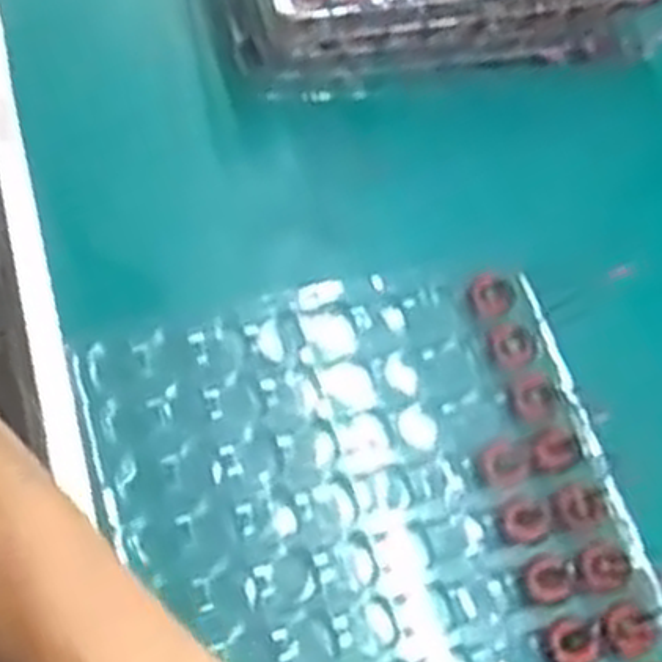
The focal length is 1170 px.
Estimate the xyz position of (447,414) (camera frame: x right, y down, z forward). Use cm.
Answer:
(6.5, 4.8, 69.9)

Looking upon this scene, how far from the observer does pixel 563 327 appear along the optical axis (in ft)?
2.394

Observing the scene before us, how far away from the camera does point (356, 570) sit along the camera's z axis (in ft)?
2.120

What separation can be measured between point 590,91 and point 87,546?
1.907 feet

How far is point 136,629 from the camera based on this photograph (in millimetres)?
337

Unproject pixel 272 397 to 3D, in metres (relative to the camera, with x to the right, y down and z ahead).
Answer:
(-0.034, 0.038, 0.676)

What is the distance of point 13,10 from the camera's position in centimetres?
78.8

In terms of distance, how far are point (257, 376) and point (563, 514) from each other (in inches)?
7.31

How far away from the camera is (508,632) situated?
0.655 metres

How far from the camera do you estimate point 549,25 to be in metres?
0.785

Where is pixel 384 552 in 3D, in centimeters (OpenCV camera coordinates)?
(2.7, 12.0, 65.3)

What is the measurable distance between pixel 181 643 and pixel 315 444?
32.9cm

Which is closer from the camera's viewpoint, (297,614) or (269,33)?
(297,614)

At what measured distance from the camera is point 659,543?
0.676 meters

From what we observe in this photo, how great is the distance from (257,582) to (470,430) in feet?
0.518

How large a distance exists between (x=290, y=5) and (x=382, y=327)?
0.674ft

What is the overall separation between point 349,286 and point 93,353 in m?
0.163

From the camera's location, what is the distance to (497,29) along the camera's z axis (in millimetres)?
776

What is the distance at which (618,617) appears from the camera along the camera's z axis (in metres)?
0.661

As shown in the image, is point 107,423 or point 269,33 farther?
point 269,33
